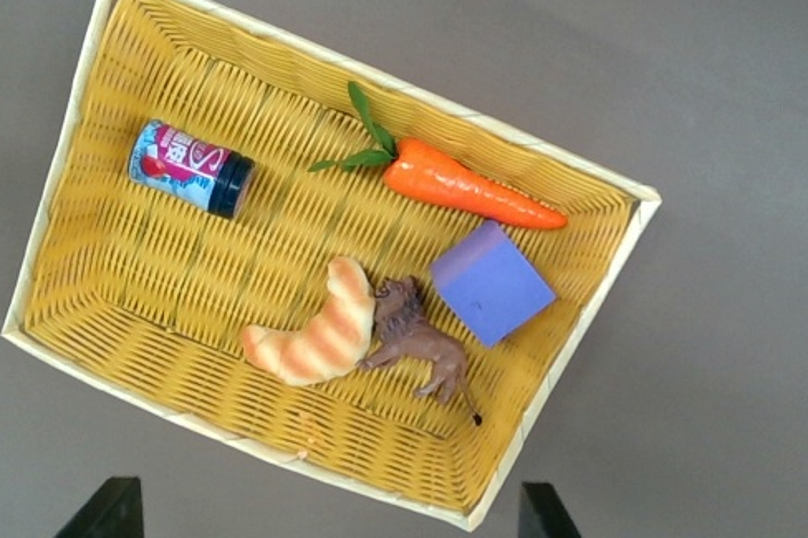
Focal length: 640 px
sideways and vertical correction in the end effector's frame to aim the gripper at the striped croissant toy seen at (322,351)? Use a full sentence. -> The in-plane displacement from the gripper axis to the striped croissant toy seen at (322,351) amounts to 3.0 centimeters left and 4.5 centimeters down.
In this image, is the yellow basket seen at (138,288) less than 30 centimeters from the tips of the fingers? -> Nope.
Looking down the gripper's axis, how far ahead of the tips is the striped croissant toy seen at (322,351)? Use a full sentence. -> To be level with the striped croissant toy seen at (322,351), the gripper must still advance 32.1 centimeters.
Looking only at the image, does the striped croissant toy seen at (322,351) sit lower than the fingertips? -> Nope.
